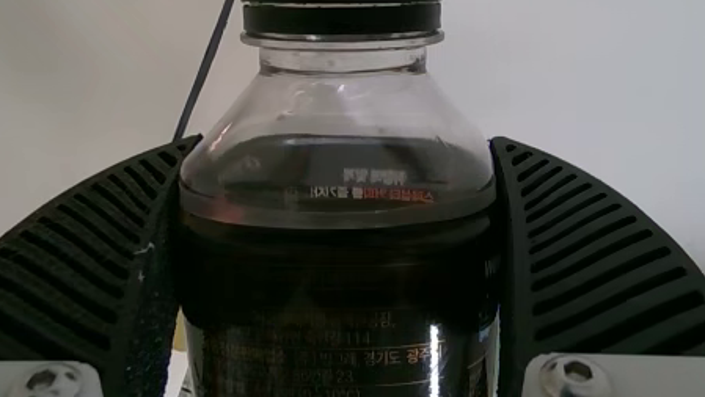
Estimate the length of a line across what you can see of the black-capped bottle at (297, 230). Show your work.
Real span ~ 5.3 cm
Opposite edges: (178, 230), (496, 230)
Apparent span = 496 - 178 = 318 px
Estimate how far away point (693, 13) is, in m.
0.623
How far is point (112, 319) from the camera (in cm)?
8.3
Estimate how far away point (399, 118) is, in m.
0.103
